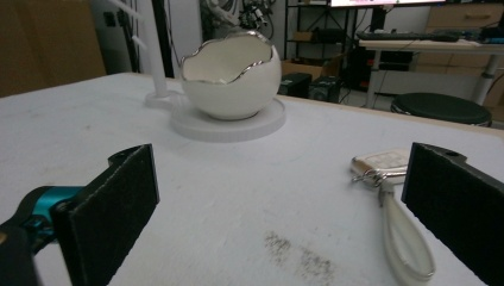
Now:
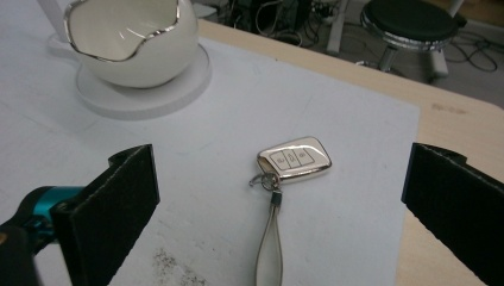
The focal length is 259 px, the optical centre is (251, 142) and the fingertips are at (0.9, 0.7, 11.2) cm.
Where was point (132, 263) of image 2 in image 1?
[242, 244]
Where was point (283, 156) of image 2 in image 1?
[380, 159]
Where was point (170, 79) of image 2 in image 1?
[255, 113]
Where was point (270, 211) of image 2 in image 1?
[382, 201]
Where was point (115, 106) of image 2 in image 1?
[209, 129]
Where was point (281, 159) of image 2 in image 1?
[378, 161]
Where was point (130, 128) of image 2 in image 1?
[220, 147]
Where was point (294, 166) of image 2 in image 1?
[393, 166]
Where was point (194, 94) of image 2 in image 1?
[276, 125]
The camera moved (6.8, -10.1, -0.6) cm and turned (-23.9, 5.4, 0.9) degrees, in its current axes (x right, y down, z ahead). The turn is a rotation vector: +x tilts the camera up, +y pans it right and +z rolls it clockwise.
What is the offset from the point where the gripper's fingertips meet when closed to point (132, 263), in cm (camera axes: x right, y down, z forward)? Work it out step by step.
In image 1: (242, 244)
Lens distortion: small
Corrected for the turn = (242, 244) rotated by (23.9, -5.4, -0.9) degrees = (219, 132)
Parallax in y = 132 - 263 = -131 px
Pixels from centre = 132 - 142 = -10 px
Depth = (focal length * move down - pixels from centre * move ahead) / parallax = (259 * (-10.1) - (-10) * (-0.6)) / (-131) = (-2615.9 - 6) / (-131) = -2621.9 / (-131) = 20.0 cm
Right of the camera = (x - centre x) * depth / focal length = (132 - 251) * 20.0 / 259 = -9.2 cm
Down from the camera = (y - centre y) * depth / focal length = (263 - 142) * 20.0 / 259 = 9.3 cm
Offset = (right, down, depth) - fingertips = (-9.2, 9.3, 20.0) - (0.9, 0.7, 11.2) = (-10.1, 8.6, 8.8) cm
Between the fingers? no
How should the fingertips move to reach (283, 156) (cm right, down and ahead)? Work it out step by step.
In image 1: (380, 159)
Lens distortion: small
Corrected for the turn = (380, 159) rotated by (23.9, -5.4, -0.9) degrees = (357, 47)
Parallax in y = 47 - 156 = -109 px
Pixels from centre = 47 - 142 = -95 px
Depth = (focal length * move down - pixels from centre * move ahead) / parallax = (259 * (-10.1) - (-95) * (-0.6)) / (-109) = (-2615.9 - 57) / (-109) = -2672.9 / (-109) = 24.5 cm
Right of the camera = (x - centre x) * depth / focal length = (283 - 251) * 24.5 / 259 = 3.0 cm
Down from the camera = (y - centre y) * depth / focal length = (156 - 142) * 24.5 / 259 = 1.3 cm
Offset = (right, down, depth) - fingertips = (3.0, 1.3, 24.5) - (0.9, 0.7, 11.2) = (2.1, 0.6, 13.3) cm
Between the fingers? no
